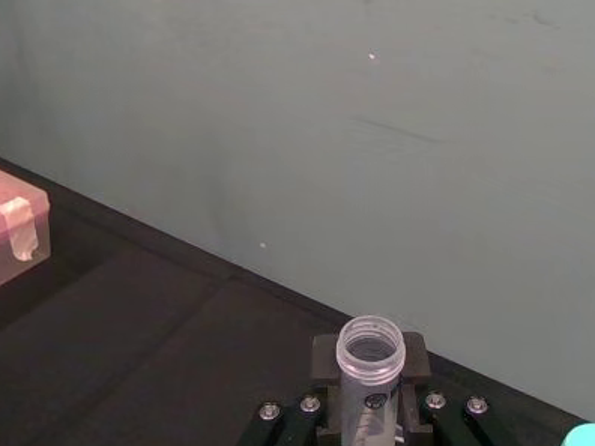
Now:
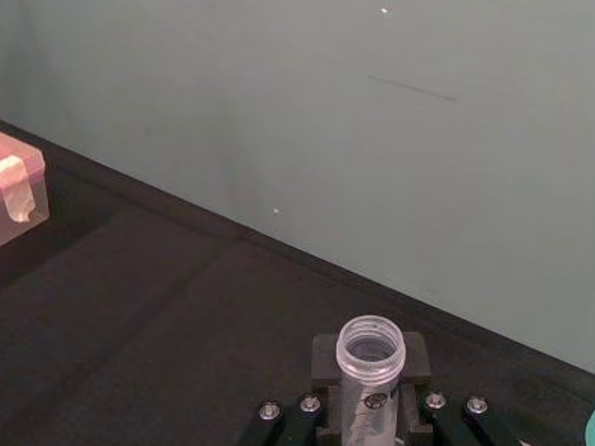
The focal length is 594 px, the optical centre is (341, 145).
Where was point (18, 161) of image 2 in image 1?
[25, 202]
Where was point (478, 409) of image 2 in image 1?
on the gripper
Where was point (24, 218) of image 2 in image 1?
[28, 257]
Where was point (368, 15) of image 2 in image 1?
[357, 60]
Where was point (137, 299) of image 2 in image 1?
[135, 337]
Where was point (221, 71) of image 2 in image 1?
[213, 109]
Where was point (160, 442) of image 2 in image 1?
out of view
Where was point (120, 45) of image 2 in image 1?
[114, 81]
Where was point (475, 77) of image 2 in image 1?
[458, 121]
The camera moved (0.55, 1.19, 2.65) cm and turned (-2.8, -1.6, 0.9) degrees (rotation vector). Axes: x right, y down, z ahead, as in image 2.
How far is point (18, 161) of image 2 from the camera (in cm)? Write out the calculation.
In image 1: (25, 202)
Lens distortion: small
Corrected for the turn = (25, 202) rotated by (2.8, 1.6, -0.9) degrees = (48, 177)
Disparity in x = 48 - 18 = 30 px
Pixels from centre = 48 - 341 = -293 px
Depth = (focal length · move right - pixels from centre · move ahead) / disparity = (594 · 0.55 - (-293) · 2.65) / 30 = (326.7 - (-776.45)) / 30 = 1103.15 / 30 = 36.8 cm
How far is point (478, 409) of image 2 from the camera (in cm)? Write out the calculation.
In image 1: it moves with the camera, so can't triangulate
Estimated depth ≈ 13.3 cm
